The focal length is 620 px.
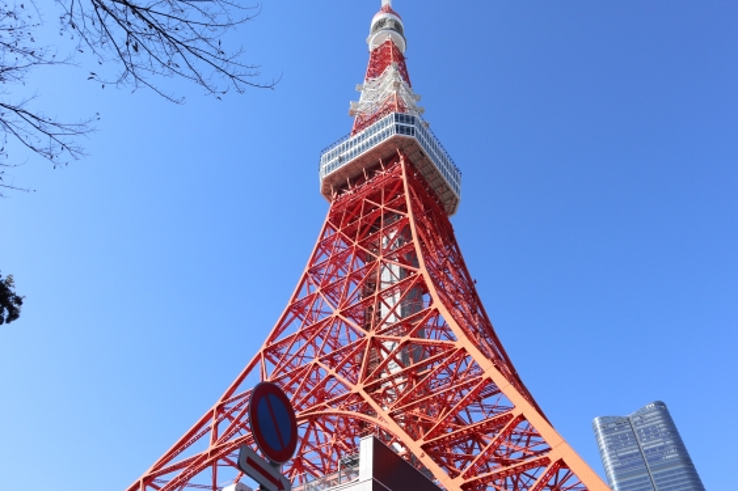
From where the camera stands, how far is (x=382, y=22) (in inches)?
1394

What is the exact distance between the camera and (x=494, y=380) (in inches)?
559

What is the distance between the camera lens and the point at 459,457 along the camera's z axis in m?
14.3

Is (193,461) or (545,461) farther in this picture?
(193,461)

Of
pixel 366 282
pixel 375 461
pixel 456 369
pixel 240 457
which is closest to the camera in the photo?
pixel 240 457

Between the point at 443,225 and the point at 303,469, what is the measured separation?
12.4 meters

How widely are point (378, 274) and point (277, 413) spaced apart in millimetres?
16489

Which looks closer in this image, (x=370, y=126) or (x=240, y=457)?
(x=240, y=457)

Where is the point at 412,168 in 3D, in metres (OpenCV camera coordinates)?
(1.84, -3.28, 26.10)

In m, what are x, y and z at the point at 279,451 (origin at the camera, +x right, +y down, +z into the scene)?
(-0.60, 1.38, 4.12)

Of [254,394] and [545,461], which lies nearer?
[254,394]

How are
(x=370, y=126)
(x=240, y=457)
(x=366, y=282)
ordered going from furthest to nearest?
(x=370, y=126) → (x=366, y=282) → (x=240, y=457)

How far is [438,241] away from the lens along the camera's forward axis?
2424 cm

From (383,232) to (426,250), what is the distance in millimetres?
1776

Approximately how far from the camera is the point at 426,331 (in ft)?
67.8

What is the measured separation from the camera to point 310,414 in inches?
659

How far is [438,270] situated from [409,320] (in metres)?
3.37

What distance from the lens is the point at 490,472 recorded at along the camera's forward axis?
502 inches

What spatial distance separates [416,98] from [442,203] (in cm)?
608

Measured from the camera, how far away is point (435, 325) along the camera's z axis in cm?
1955

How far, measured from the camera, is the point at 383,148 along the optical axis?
2586cm

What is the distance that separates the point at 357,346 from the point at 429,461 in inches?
223

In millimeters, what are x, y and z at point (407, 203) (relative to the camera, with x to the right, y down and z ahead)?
(1407, -1553, 22779)
